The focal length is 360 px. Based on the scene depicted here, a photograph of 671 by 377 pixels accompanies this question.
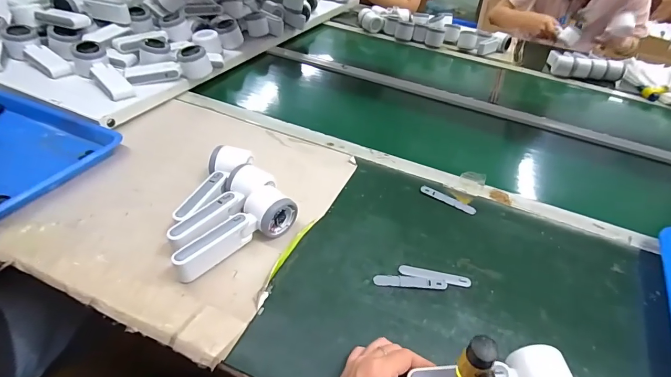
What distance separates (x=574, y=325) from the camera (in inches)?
17.17

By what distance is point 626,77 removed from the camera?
3.666 ft

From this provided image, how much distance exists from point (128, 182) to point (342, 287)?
14.62 inches

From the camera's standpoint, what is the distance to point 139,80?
728 mm

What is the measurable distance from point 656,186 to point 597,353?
1.232m

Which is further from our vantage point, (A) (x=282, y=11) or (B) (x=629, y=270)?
(A) (x=282, y=11)

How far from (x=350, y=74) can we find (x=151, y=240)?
65.3cm

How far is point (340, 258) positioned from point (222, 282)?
152 millimetres

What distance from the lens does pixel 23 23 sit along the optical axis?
80.4cm

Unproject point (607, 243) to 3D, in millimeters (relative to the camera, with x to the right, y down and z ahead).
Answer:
(425, 85, 540)

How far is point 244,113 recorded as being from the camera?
2.496 ft

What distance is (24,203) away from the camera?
521mm

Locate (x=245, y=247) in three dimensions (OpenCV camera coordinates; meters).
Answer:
(-0.119, 0.079, 0.491)

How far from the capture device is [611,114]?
1133mm

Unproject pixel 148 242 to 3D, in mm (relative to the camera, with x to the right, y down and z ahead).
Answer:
(-247, 72, 495)

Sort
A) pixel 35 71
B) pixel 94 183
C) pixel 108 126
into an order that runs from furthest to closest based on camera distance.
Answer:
pixel 35 71 → pixel 108 126 → pixel 94 183

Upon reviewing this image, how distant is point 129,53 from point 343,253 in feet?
2.205

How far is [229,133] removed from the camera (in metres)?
0.700

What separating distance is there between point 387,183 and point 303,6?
0.753 meters

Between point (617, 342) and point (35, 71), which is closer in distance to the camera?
point (617, 342)

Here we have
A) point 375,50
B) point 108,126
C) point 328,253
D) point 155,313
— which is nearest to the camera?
point 155,313

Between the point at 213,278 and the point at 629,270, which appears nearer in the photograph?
the point at 213,278

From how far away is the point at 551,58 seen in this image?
3.669 ft
